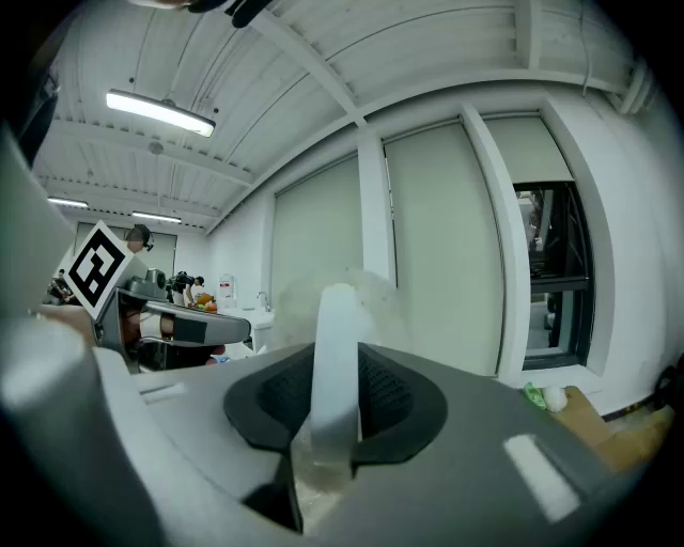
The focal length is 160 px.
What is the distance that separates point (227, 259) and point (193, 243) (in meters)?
2.671

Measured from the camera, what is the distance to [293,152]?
1762mm

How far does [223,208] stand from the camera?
3.450 m

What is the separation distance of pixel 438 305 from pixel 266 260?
2.283 m

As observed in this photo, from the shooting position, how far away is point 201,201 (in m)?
3.043

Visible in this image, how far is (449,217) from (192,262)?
21.728 feet

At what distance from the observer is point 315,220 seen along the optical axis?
1.875m

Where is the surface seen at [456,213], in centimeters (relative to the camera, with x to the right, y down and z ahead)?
(86.0, -41.6, 102.0)

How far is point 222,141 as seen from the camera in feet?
5.200

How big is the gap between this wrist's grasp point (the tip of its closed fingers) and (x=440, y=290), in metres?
1.206

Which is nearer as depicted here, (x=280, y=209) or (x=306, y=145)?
(x=306, y=145)

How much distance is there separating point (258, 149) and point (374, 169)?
5.862ft

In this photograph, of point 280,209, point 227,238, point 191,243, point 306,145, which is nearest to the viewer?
point 306,145

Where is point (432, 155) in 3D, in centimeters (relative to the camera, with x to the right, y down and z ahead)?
(79.3, -99.2, 113.0)

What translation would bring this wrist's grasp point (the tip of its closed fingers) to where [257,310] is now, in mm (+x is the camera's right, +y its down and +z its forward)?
(-1199, 540, 2014)

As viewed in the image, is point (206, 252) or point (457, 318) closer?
point (457, 318)

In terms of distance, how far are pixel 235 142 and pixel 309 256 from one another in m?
1.960

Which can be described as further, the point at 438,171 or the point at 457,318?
the point at 438,171

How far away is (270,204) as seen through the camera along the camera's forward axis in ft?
8.000

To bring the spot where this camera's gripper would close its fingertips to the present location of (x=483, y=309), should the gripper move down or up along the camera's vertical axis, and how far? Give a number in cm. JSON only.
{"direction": "down", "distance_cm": 22.2}

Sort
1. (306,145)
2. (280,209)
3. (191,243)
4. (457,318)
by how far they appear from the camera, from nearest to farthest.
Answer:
(457,318), (306,145), (280,209), (191,243)

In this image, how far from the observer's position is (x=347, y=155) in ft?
5.423

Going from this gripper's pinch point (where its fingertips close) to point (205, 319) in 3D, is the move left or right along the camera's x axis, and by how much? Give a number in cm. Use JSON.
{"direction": "left", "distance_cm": 11.2}

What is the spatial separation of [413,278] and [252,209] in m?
2.865

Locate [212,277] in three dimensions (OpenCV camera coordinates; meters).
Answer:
(-3.897, 0.252, 4.115)

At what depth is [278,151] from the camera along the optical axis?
1.937 meters

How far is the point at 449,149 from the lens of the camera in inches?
40.95
